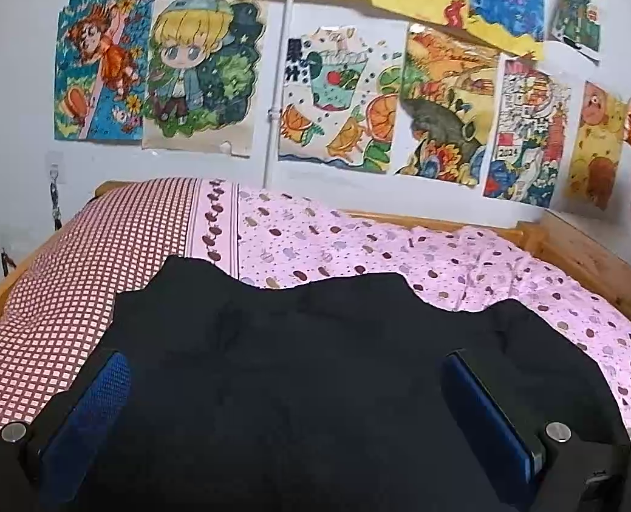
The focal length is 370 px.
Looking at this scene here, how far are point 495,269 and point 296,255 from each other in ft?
1.214

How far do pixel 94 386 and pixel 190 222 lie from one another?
452 millimetres

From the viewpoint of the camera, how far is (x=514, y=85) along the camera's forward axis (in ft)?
2.556

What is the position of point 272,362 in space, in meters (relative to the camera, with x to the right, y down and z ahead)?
(-0.031, 0.078, 0.264)

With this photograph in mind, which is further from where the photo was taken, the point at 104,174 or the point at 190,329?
the point at 104,174

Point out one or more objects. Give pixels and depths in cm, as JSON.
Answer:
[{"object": "red checked cover", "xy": [79, 285], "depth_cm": 35.8}, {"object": "large black garment", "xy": [292, 431], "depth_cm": 21.2}]

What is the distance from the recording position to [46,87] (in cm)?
64.7

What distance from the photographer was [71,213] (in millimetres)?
794

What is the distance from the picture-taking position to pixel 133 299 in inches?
11.19

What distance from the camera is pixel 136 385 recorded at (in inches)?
8.26

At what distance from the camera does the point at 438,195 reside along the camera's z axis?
34.97 inches

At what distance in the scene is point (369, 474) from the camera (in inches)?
7.60

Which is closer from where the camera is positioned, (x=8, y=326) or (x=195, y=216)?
(x=8, y=326)

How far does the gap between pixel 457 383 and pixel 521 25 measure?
0.987 meters

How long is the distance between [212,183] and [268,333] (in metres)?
0.386

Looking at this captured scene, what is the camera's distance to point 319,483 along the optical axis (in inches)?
7.29

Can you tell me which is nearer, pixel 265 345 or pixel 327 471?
pixel 327 471

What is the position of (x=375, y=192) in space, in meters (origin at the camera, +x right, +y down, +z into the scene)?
(0.143, -0.148, 0.868)
